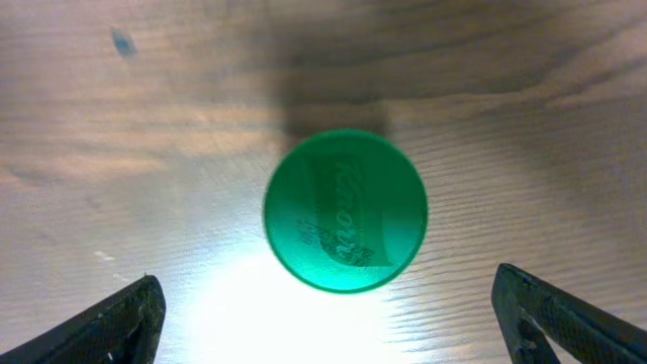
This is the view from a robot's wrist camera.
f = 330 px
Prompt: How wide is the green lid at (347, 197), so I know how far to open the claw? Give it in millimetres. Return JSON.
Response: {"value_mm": 62}

